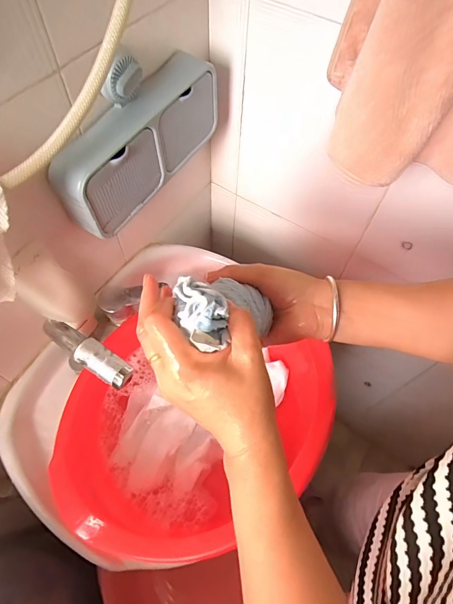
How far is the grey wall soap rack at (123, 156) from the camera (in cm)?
46.9
